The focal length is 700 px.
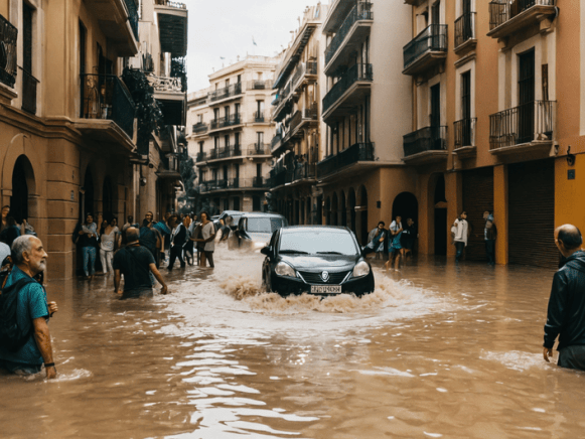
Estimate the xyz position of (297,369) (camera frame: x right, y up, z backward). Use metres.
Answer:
(0.05, -1.49, -7.00)

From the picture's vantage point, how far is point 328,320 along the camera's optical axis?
34.1 ft

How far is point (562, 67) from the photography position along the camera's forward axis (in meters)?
20.0

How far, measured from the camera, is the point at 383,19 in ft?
110

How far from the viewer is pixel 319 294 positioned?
11.5 metres

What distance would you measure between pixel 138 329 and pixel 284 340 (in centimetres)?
228

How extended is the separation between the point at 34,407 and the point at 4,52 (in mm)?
9797

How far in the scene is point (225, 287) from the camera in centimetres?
1561

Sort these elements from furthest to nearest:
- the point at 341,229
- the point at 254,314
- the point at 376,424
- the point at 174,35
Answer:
the point at 174,35 > the point at 341,229 > the point at 254,314 > the point at 376,424

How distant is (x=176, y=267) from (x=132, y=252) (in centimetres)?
1227

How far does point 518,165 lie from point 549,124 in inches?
117

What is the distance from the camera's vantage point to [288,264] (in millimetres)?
11804

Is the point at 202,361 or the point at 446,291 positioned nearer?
the point at 202,361

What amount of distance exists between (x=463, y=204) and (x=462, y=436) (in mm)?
23696

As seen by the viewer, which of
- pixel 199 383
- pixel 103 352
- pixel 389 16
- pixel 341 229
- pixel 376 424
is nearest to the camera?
pixel 376 424

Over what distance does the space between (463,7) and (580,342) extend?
22824 millimetres

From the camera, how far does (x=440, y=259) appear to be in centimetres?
2706

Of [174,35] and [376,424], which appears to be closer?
[376,424]

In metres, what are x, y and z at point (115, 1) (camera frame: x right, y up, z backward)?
(-4.79, 5.90, -19.12)

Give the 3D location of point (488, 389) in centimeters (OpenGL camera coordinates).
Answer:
(172, -149, -610)

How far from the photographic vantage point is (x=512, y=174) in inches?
938

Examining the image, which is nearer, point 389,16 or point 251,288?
point 251,288

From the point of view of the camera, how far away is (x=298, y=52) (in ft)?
194
